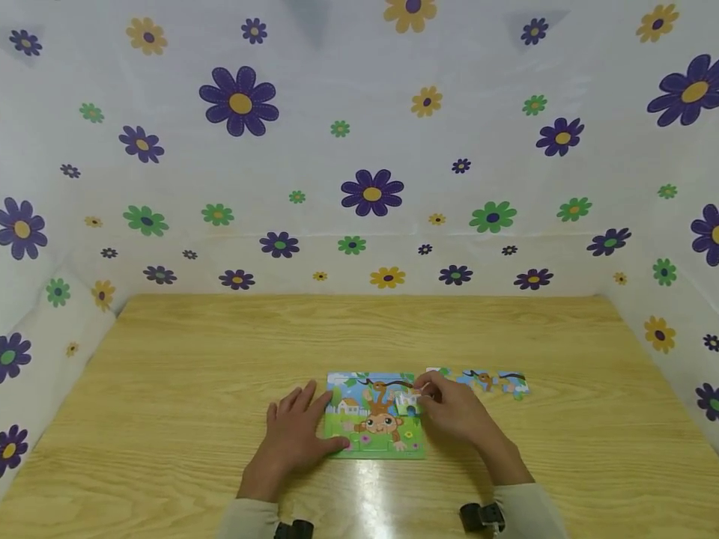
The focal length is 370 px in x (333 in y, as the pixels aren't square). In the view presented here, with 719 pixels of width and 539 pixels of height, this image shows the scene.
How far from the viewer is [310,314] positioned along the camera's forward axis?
0.74m

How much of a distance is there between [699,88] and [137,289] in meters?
0.97

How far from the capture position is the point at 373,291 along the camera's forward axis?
2.509 ft

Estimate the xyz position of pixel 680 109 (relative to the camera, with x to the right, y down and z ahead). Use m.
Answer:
(0.418, -0.232, 0.496)

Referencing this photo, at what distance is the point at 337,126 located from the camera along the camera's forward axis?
50.4 centimetres

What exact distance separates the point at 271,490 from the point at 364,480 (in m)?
0.14

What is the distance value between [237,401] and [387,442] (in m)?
0.25

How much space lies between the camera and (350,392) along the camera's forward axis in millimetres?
607

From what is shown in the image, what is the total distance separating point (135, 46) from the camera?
0.42 metres

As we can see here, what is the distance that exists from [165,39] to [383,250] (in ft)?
1.49

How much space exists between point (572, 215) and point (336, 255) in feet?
1.33

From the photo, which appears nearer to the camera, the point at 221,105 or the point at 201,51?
the point at 201,51

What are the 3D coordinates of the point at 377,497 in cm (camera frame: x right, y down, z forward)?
(2.3, 33.5, 48.9)

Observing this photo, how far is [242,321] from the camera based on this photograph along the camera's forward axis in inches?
28.69

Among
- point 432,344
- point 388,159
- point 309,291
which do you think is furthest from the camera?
point 309,291

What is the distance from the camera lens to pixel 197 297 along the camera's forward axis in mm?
768

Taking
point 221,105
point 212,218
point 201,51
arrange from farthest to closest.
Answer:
1. point 212,218
2. point 221,105
3. point 201,51

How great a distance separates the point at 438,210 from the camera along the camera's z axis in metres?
0.61

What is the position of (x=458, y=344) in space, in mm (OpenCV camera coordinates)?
(180, 152, 677)

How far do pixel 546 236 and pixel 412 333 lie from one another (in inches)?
12.03

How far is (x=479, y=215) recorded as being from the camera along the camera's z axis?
0.62m

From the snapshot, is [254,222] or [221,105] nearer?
[221,105]
